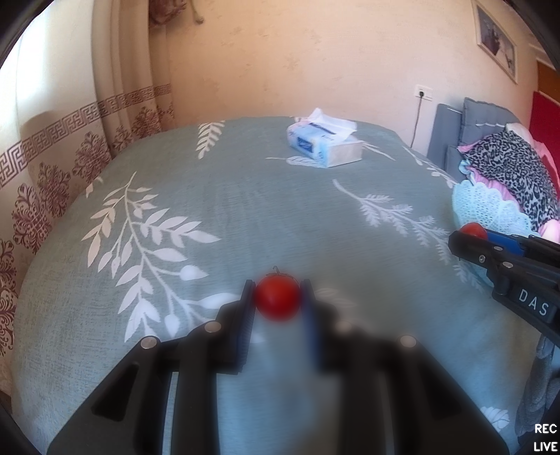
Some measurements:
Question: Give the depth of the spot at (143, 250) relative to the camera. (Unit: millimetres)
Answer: 214 millimetres.

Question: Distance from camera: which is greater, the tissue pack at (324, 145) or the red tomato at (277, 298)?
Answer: The tissue pack.

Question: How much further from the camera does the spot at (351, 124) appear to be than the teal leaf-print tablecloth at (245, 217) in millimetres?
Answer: 76 millimetres.

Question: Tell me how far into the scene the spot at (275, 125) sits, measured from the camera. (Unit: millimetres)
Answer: 469 millimetres.

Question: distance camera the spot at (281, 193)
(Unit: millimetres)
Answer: 293 millimetres.

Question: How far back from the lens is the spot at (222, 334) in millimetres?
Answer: 73 millimetres.

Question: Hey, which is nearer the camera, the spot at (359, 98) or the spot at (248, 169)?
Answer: The spot at (248, 169).

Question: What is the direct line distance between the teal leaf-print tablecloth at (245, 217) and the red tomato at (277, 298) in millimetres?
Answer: 163 millimetres.

